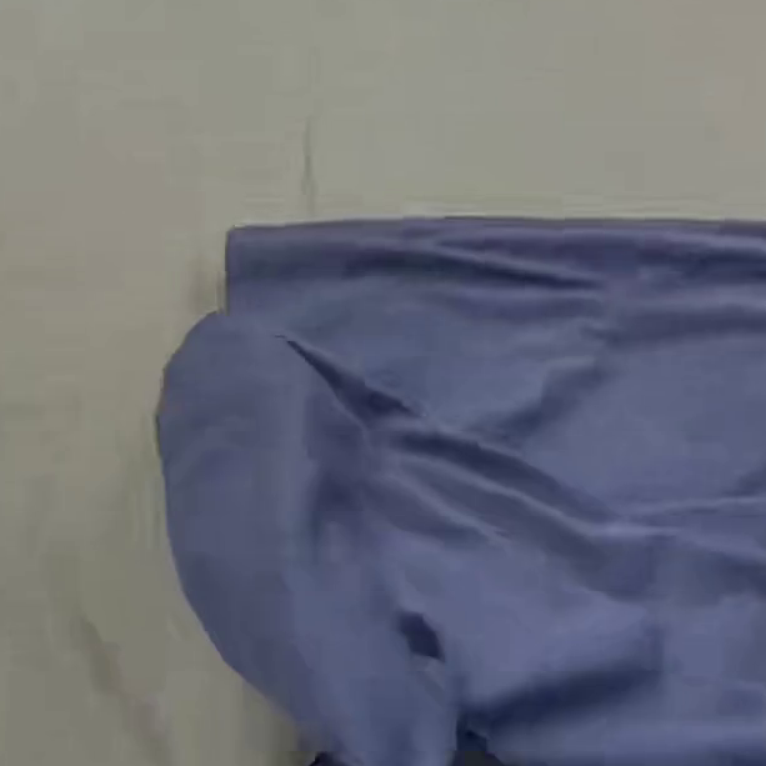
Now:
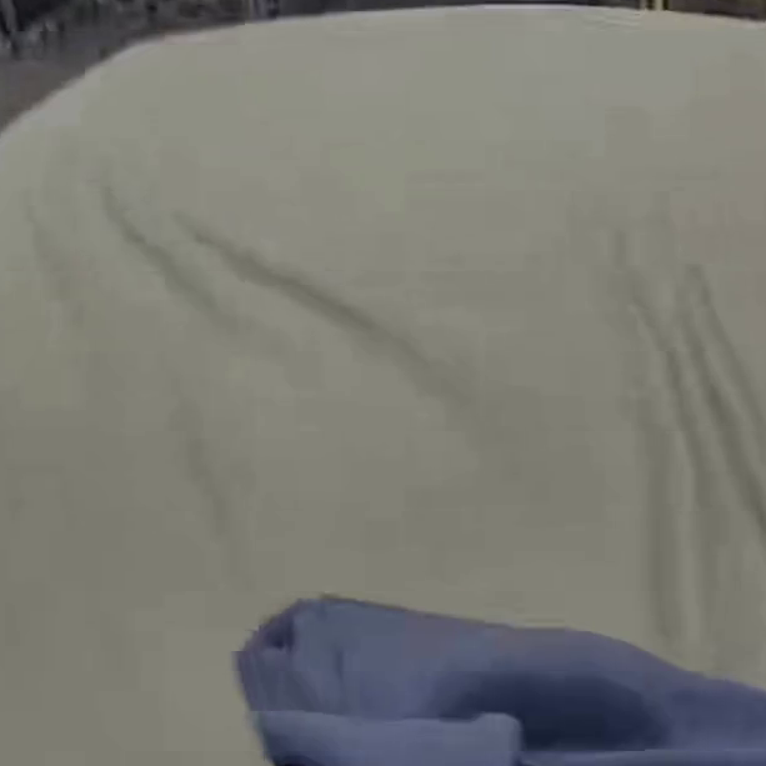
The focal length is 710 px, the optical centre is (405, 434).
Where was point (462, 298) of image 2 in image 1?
[22, 300]
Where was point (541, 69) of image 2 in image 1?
[230, 1]
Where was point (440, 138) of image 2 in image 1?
[77, 90]
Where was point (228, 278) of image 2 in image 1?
out of view
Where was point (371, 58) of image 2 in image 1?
[51, 3]
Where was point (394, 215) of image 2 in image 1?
out of view
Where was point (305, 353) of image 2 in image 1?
out of view
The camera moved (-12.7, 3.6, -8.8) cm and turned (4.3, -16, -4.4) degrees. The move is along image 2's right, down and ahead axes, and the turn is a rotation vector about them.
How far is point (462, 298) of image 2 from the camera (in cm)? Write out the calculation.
In image 1: (22, 300)
Lens distortion: too large to triangulate
Estimated depth: about 45.0 cm
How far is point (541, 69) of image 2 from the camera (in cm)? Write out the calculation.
In image 1: (230, 1)
Lens distortion: too large to triangulate
Estimated depth: about 78.2 cm
